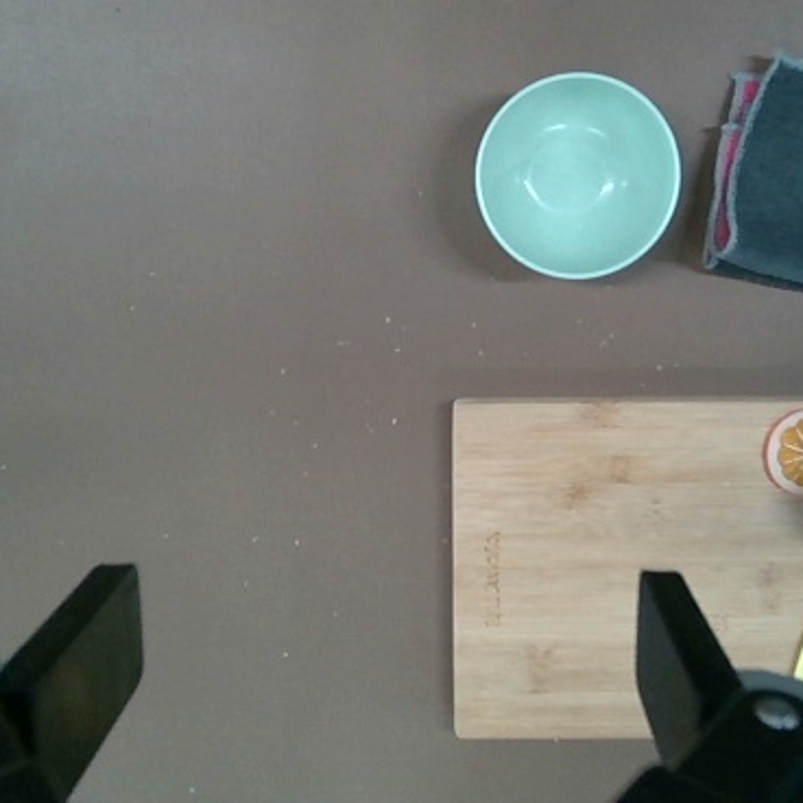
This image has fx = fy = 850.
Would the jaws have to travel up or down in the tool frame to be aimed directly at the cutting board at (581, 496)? down
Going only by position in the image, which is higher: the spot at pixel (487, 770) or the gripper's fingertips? the gripper's fingertips
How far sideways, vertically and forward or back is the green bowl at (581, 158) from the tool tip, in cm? right 9.5 cm, up 9.5 cm, forward 38.1 cm
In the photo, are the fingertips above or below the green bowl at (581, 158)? below
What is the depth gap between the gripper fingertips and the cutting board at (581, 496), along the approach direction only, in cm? 38.3 cm
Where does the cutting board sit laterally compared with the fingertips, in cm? right 10.0 cm
